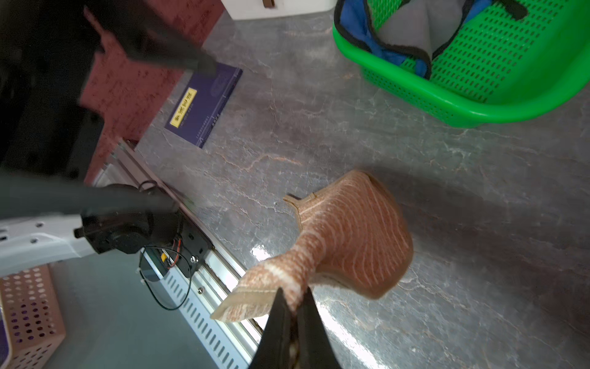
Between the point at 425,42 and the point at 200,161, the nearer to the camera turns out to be the point at 425,42.
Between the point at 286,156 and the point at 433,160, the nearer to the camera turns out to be the point at 433,160.
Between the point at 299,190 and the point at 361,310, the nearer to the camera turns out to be the point at 361,310.
